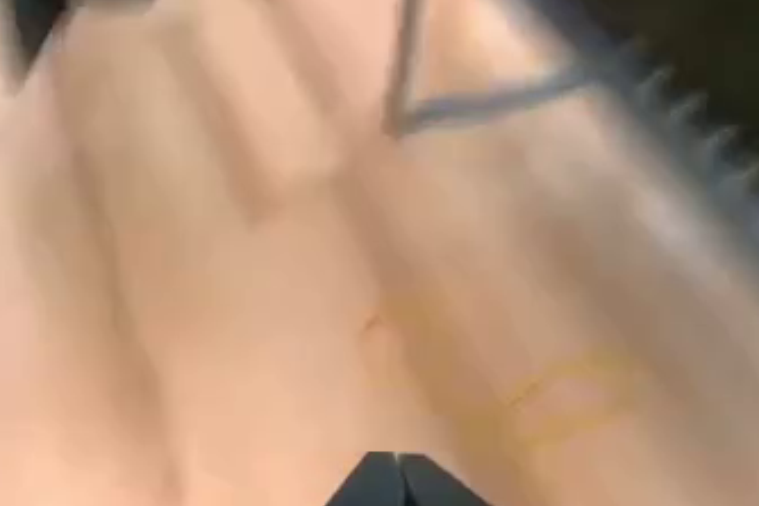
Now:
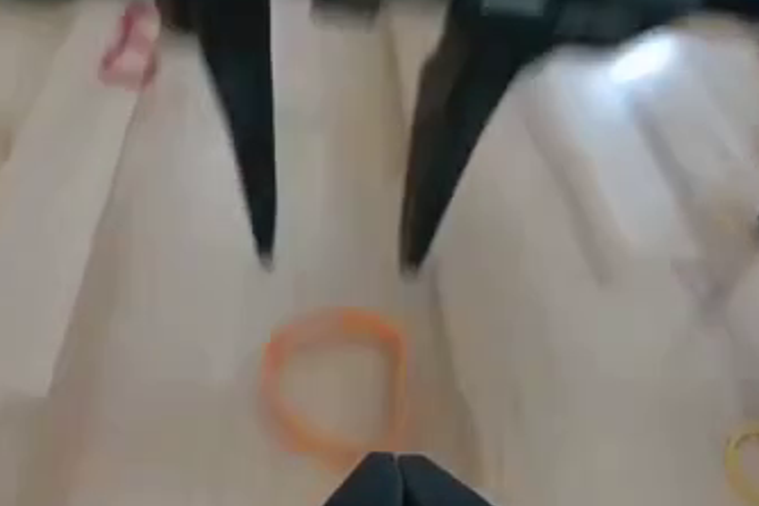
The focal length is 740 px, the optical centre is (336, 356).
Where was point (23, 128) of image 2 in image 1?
out of view
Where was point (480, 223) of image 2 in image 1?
[155, 200]
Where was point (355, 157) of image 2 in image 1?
[37, 170]
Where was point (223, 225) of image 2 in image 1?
out of view
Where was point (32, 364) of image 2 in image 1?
out of view
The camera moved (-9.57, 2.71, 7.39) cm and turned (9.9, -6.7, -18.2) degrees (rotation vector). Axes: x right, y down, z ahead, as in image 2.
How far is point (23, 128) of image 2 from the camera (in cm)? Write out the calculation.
Same point in image 1: out of view, so can't triangulate
Depth ≈ 33.5 cm
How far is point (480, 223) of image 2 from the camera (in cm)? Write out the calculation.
Same point in image 1: (155, 200)
Lens distortion: small
Corrected for the turn = (155, 200) rotated by (-9.9, 6.7, 18.2) degrees = (282, 297)
Shift in x = 282 − 480 = -198 px
Pixels from centre = 282 − 336 = -54 px
Depth = (focal length × move right − pixels from centre × move ahead) / shift = (740 × (-9.57) − (-54) × 7.39) / (-198) = (-7081.8 − (-399.06)) / (-198) = -6682.74 / (-198) = 33.8 cm
